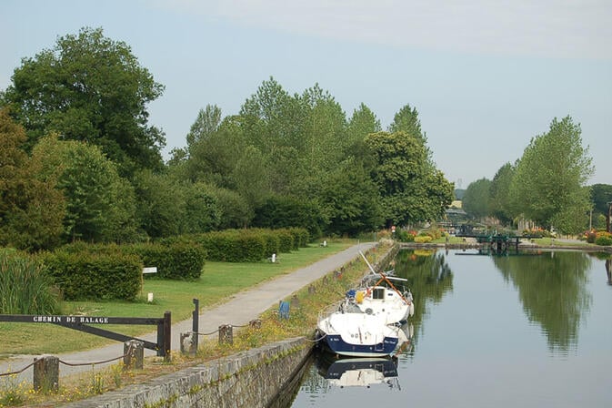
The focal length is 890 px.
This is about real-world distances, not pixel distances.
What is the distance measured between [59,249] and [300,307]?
408 inches

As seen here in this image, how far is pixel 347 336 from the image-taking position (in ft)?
92.5

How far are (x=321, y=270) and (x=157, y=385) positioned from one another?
120 feet

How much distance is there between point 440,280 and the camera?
6125 centimetres

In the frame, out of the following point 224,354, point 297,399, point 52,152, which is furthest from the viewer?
point 52,152

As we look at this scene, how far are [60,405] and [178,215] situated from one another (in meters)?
47.9

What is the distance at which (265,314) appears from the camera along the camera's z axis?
28.6m

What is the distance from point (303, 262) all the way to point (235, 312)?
2797 cm

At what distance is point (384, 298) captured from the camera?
36.0 m

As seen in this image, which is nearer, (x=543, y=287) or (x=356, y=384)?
(x=356, y=384)

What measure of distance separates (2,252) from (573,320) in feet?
86.2

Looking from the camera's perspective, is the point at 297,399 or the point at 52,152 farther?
the point at 52,152

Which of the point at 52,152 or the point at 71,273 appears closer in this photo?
the point at 71,273

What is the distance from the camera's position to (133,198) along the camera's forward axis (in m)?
53.6

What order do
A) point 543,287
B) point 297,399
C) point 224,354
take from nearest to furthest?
point 224,354
point 297,399
point 543,287

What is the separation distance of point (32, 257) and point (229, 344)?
37.2 feet

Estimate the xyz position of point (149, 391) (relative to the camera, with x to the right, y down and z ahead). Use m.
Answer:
(-2.44, 2.92, 13.85)

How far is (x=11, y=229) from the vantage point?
37.4 meters

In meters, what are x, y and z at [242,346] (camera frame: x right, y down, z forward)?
(-1.53, 3.41, 21.25)

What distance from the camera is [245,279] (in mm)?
42562

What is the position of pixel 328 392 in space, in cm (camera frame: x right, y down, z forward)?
(62, 514, 2416)

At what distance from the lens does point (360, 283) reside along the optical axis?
148 feet

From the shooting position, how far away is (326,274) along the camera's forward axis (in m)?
46.2
